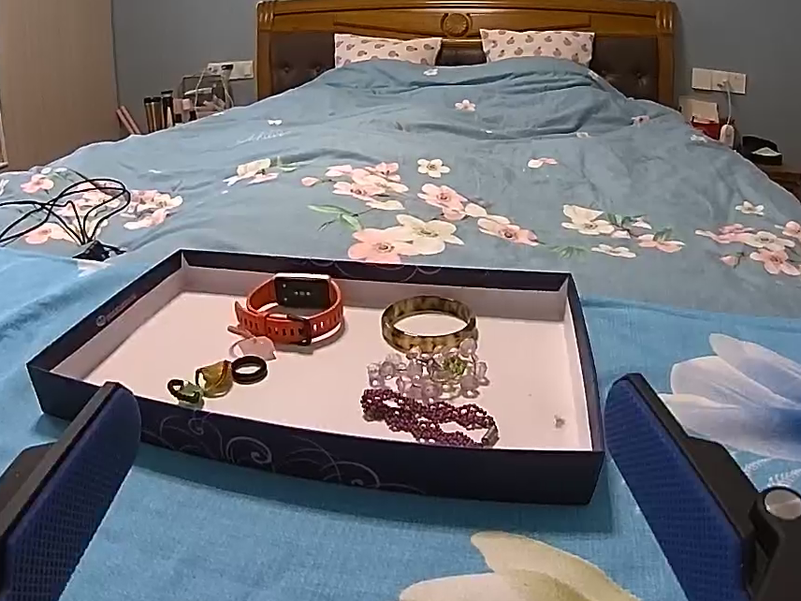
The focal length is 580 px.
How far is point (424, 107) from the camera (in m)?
1.635
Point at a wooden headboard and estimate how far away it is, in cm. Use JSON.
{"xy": [296, 33], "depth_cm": 241.7}
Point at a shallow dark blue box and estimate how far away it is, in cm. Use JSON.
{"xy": [503, 472], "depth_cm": 22.0}
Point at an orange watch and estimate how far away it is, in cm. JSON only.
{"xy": [321, 290], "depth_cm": 39.9}
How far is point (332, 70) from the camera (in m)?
2.168
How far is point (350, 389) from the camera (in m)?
0.312
